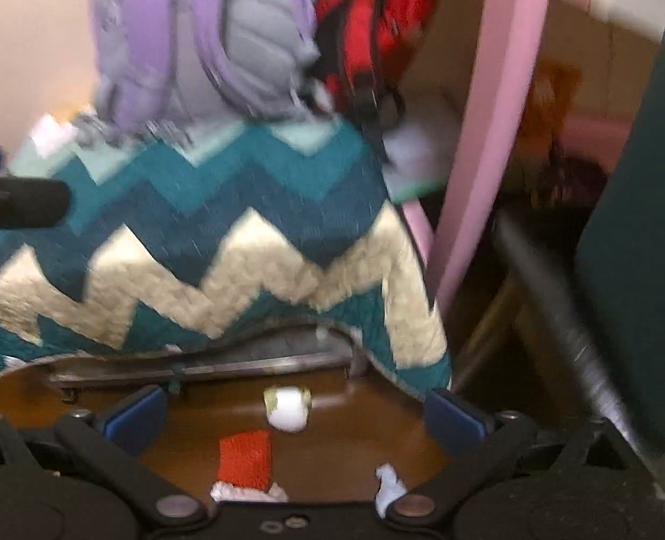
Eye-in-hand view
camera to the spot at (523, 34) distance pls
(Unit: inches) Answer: 10
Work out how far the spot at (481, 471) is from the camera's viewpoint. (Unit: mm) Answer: 64
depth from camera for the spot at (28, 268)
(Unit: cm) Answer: 36
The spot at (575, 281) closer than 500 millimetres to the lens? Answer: Yes
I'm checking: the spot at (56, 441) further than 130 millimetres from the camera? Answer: No
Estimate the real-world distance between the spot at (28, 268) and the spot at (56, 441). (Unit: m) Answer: 0.42
